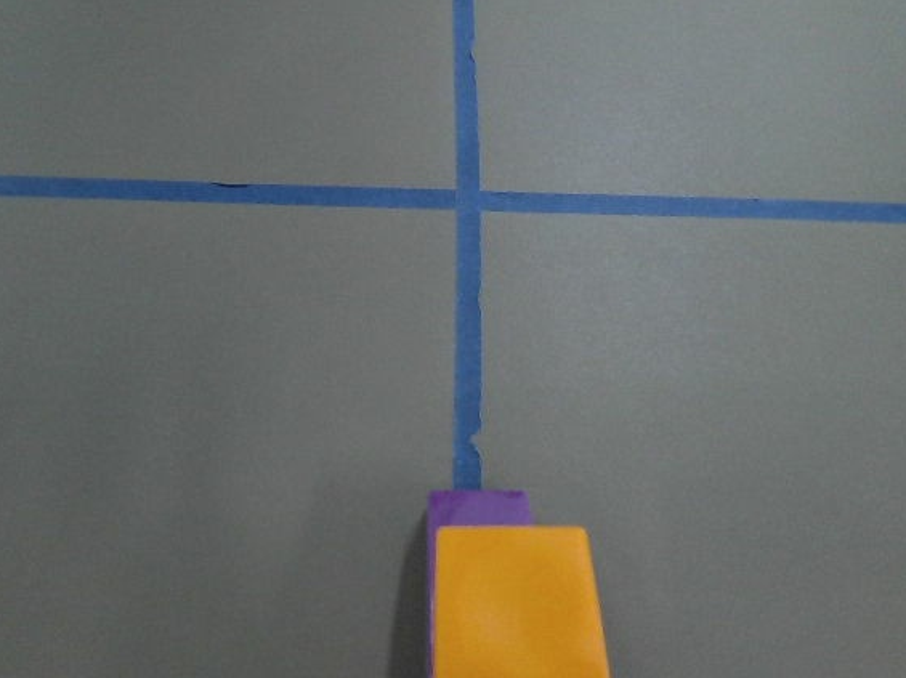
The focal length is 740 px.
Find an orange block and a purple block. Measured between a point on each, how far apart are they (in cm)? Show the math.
Orange block: pixel (521, 665), depth: about 14.8 cm
Purple block: pixel (449, 507), depth: about 22.1 cm
Offset across the image: about 2.3 cm
Depth offset = 22.1 - 14.8 = 7.3 cm
Distance = sqrt(offset across the image^2 + depth offset^2) = sqrt(2.3^2 + 7.3^2) = 7.7 cm
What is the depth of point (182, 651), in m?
0.23
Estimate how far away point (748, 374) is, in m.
0.28
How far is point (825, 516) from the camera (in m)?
0.25
